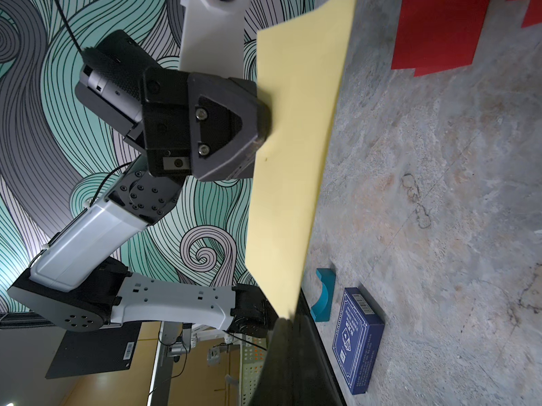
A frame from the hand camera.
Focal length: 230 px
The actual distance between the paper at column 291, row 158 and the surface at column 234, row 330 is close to 45.4 cm.
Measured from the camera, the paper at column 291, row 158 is 9.4 cm away.
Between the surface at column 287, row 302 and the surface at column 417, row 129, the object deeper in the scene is the surface at column 417, row 129.
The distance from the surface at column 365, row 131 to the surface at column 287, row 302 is 26.0 cm.
